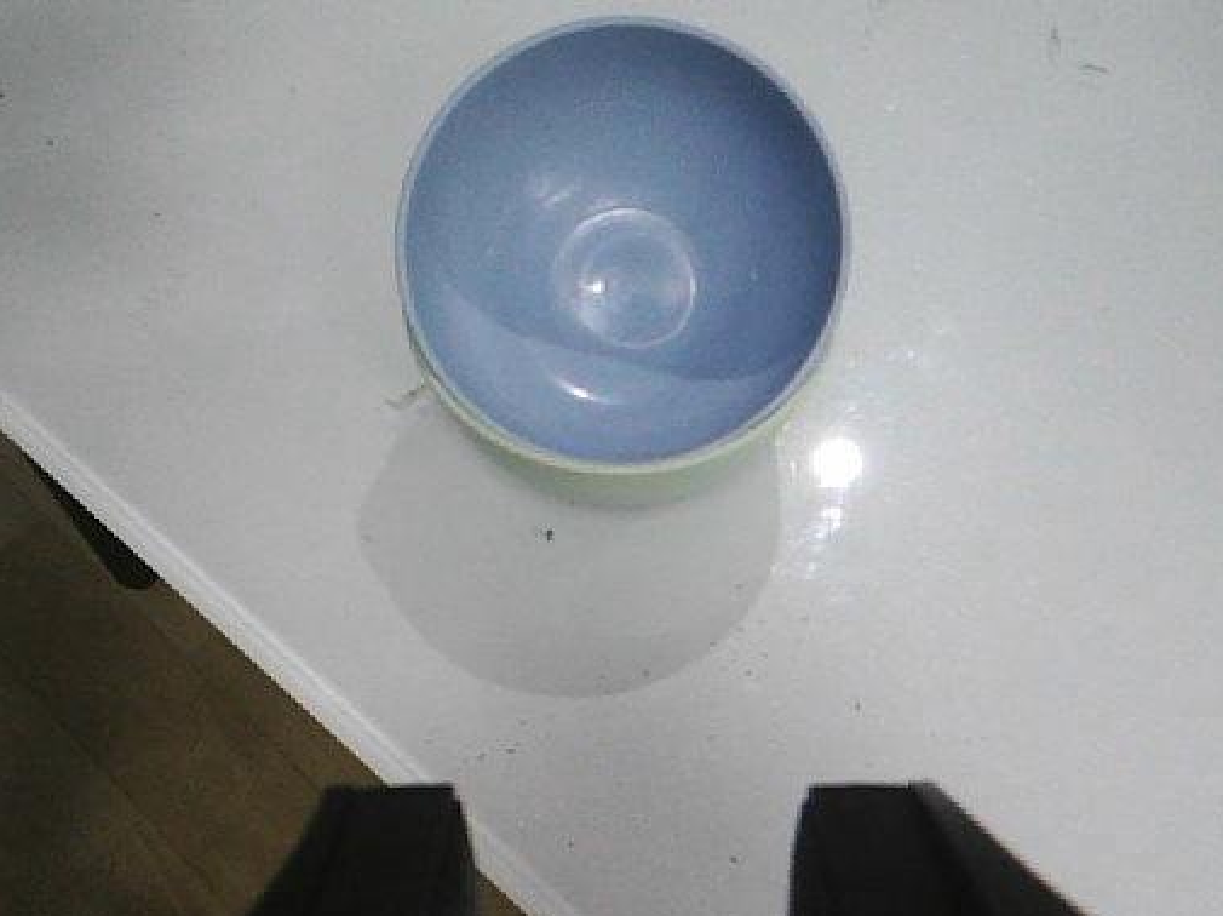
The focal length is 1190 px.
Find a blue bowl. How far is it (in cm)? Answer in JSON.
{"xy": [621, 219], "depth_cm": 40.5}
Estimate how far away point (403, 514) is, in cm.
39.6
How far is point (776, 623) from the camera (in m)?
0.376
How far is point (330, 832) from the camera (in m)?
0.101
